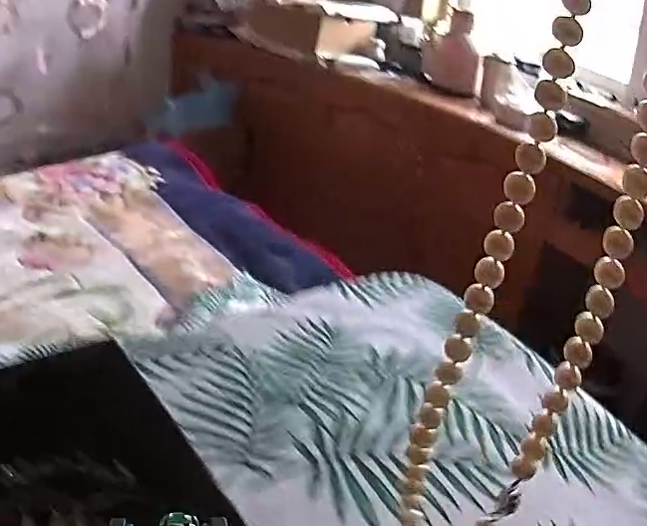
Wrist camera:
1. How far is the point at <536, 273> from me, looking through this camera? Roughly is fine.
Somewhere near 1.4 m.
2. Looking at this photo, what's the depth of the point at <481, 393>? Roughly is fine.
Roughly 0.4 m from the viewpoint.
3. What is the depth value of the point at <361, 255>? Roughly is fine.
Estimated at 1.7 m.
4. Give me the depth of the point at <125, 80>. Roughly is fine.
Maybe 2.1 m.
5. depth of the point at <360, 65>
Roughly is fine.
I'd say 1.7 m.
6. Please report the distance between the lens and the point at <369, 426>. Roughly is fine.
The point at <369, 426> sits about 0.3 m away.
